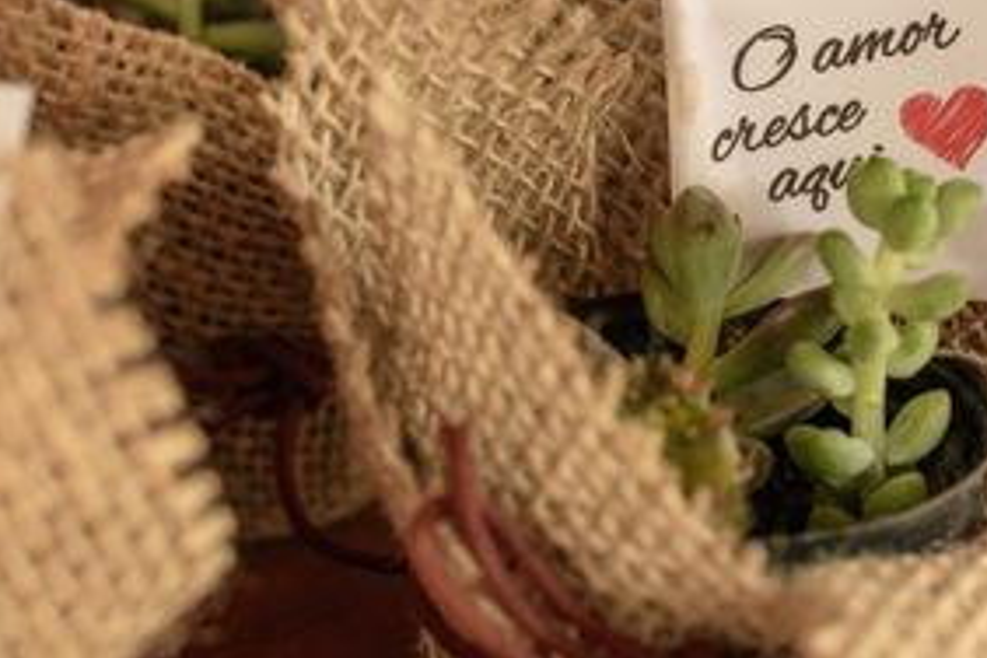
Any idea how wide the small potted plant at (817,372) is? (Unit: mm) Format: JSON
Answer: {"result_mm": 56}
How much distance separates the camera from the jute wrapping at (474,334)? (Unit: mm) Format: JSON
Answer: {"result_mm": 407}
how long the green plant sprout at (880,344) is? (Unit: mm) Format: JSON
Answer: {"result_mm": 45}
